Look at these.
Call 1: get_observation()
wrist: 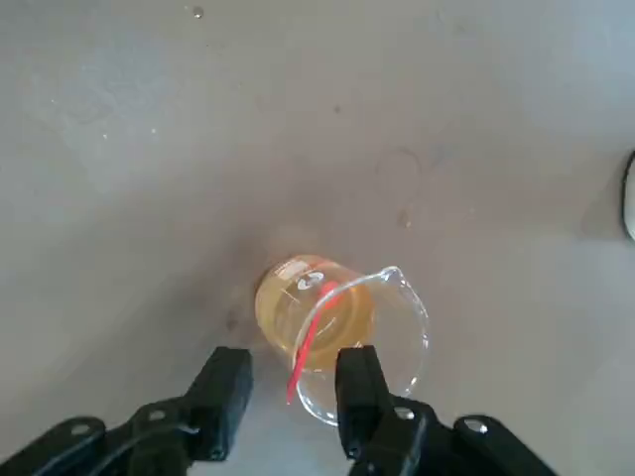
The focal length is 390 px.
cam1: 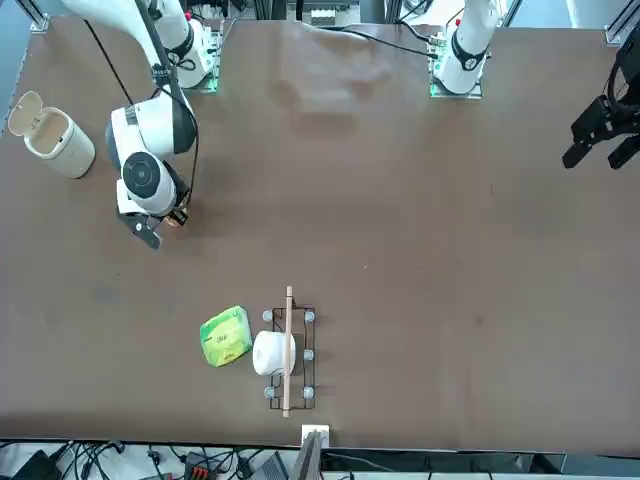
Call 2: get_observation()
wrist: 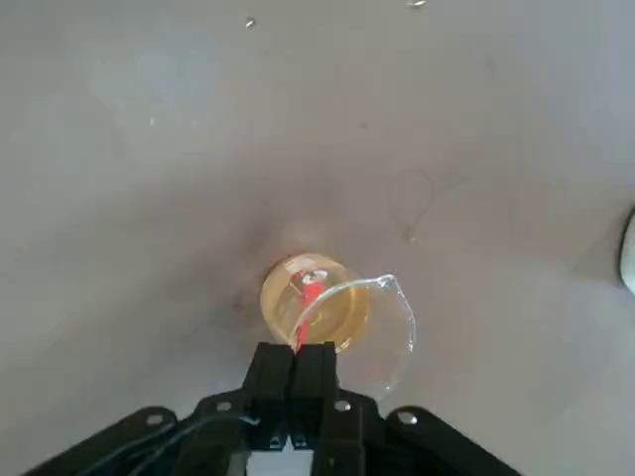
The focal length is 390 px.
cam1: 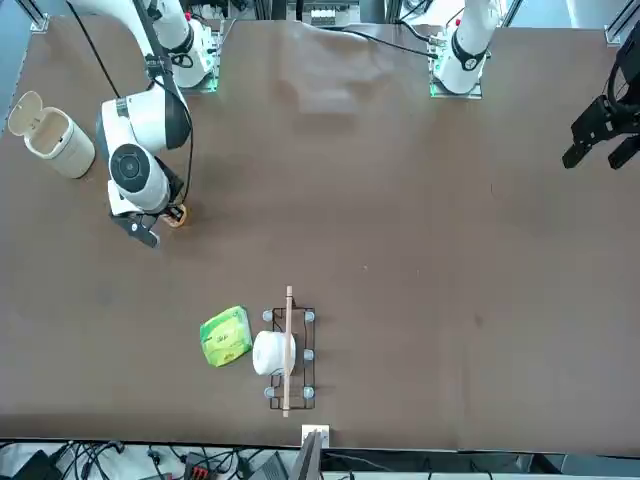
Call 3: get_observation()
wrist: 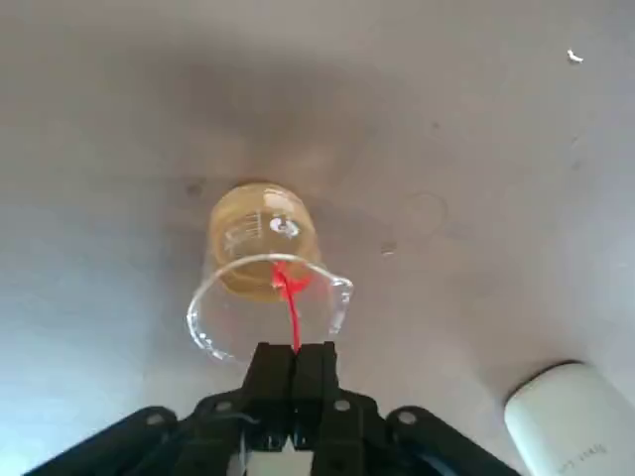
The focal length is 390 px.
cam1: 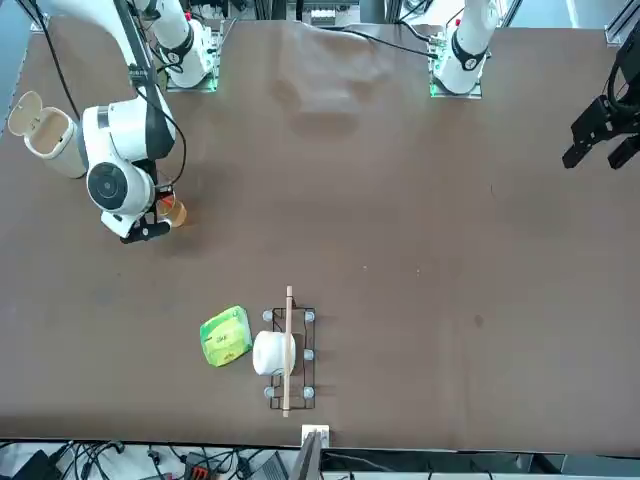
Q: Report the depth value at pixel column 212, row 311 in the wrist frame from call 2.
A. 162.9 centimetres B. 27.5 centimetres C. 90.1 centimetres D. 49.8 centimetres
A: B. 27.5 centimetres
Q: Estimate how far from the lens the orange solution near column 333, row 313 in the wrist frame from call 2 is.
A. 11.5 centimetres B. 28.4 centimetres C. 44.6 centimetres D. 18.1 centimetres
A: B. 28.4 centimetres
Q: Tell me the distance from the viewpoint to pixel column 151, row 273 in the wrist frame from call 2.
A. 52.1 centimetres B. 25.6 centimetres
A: B. 25.6 centimetres
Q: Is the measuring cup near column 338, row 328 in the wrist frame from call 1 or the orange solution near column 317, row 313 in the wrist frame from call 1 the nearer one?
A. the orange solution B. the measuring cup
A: A. the orange solution
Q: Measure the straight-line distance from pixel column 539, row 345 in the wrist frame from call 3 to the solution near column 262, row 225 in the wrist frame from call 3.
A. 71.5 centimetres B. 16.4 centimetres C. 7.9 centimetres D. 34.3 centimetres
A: D. 34.3 centimetres
